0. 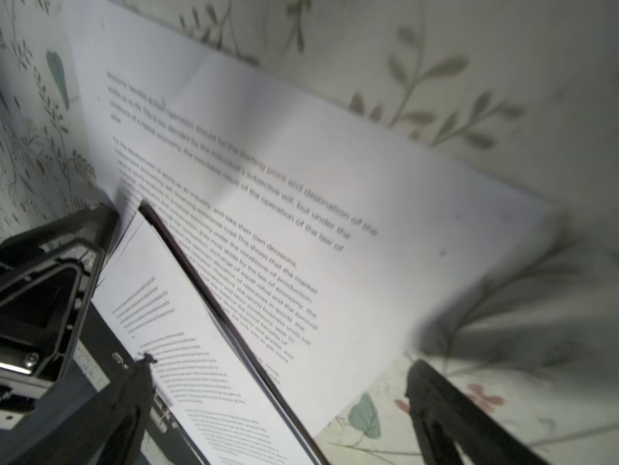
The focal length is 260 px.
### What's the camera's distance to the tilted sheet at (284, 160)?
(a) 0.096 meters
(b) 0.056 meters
a

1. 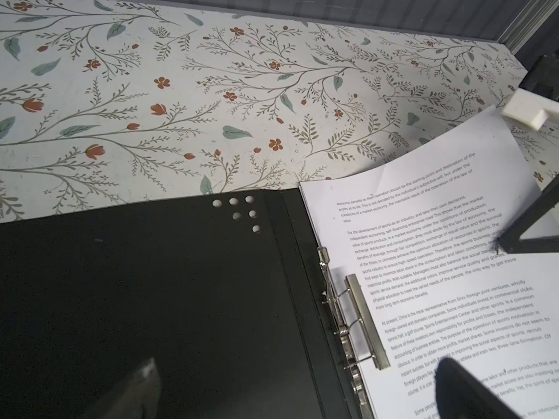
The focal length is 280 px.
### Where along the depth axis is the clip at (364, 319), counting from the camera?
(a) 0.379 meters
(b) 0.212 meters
b

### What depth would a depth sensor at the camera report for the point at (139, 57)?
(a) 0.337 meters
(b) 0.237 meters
a

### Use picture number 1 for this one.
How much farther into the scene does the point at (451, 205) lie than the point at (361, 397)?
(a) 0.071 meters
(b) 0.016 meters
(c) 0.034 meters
a

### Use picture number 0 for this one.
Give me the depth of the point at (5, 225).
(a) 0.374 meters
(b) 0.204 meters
a

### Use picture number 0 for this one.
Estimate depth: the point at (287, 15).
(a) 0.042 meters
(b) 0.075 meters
b

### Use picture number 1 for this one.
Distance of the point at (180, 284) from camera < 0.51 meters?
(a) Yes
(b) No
a

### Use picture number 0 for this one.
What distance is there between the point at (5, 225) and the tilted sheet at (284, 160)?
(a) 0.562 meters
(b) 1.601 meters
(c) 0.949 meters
a

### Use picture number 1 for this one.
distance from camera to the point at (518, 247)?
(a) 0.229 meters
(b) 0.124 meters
a

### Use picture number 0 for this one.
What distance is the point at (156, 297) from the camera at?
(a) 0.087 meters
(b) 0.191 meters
b

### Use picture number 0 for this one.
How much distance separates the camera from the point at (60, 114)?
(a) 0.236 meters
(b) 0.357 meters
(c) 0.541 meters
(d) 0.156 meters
d

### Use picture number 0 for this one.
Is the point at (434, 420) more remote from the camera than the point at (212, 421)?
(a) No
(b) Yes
a

